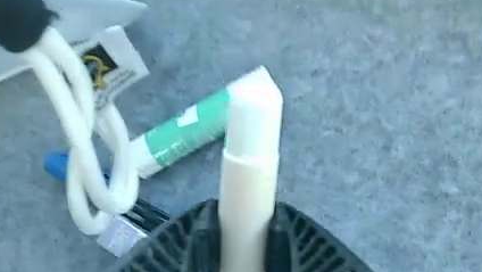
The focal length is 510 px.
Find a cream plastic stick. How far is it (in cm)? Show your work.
Pixel: (249, 176)
Edges: (222, 232), (266, 236)
Apparent size = sqrt((266 - 222)**2 + (236 - 232)**2) = 44 px
Real size ~ 1.1 cm
Depth = focal length * real size / apparent size = 510 * 1.1 / 44 = 12.8 cm
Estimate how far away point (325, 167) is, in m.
0.248
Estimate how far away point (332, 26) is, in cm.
26.9
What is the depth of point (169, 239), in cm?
11.5
